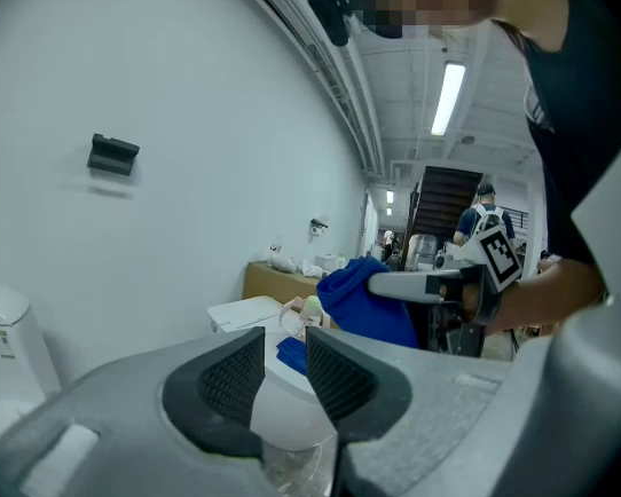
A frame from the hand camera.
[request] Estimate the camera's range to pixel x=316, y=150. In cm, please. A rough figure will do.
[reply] approx. 168 centimetres
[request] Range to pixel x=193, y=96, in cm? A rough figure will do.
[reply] approx. 53 centimetres
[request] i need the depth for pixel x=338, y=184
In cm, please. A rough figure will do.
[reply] approx. 242 centimetres
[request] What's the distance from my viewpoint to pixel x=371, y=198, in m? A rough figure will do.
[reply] approx. 4.72 metres
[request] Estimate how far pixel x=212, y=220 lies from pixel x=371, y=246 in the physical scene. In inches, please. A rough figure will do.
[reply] approx. 221 inches
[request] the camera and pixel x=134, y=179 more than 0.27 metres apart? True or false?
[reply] true
